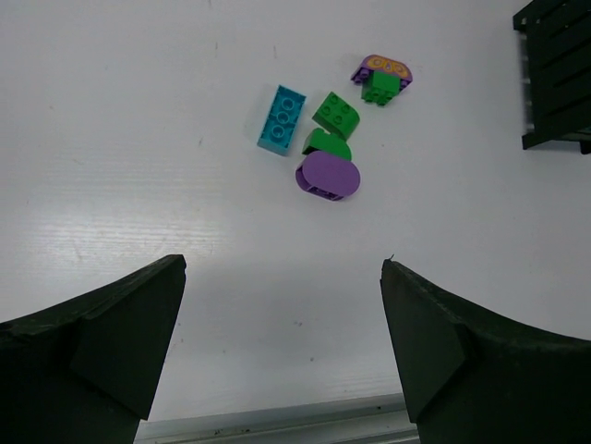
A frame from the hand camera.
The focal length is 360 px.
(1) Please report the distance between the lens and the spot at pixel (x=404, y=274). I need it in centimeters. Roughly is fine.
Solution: about 12 cm
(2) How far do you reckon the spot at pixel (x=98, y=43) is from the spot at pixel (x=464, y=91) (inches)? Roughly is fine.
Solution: about 17 in
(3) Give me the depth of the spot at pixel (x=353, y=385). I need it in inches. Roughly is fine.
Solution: about 15 in
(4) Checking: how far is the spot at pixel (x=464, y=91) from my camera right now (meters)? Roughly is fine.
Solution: about 0.46 m
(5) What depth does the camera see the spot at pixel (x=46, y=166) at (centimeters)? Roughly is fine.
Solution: about 33 cm
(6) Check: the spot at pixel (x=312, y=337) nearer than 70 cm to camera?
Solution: yes
